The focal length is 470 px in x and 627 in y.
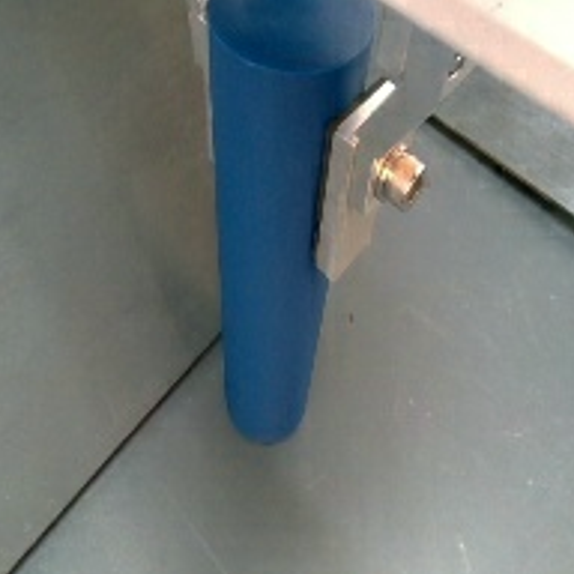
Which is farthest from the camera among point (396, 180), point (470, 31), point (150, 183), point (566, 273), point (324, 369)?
point (566, 273)

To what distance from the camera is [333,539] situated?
0.206 m

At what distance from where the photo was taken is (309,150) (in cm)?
12.4

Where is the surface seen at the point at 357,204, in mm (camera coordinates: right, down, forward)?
(19, -17, 130)

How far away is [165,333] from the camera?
21.7cm

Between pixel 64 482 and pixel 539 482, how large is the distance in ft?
0.707

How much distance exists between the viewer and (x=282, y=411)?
0.682 ft

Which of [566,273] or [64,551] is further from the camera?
[566,273]

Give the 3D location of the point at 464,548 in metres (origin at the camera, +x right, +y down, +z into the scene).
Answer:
(0.078, 0.086, 0.210)

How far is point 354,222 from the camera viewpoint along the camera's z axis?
13.6 cm

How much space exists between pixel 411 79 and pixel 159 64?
0.135 meters

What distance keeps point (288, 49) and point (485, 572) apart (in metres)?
0.185

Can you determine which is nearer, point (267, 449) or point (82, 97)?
point (82, 97)

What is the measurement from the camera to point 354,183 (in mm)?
124

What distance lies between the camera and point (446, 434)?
232 millimetres

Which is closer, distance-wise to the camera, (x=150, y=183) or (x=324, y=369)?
(x=150, y=183)

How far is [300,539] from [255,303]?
0.089 metres

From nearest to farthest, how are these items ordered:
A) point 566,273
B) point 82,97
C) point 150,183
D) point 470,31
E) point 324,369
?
point 470,31 < point 82,97 < point 150,183 < point 324,369 < point 566,273

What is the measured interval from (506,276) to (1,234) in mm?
261

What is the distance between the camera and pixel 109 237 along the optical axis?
0.651 feet

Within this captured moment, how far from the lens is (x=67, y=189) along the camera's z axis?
186mm

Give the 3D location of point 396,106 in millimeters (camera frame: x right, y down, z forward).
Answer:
(27, -33, 117)
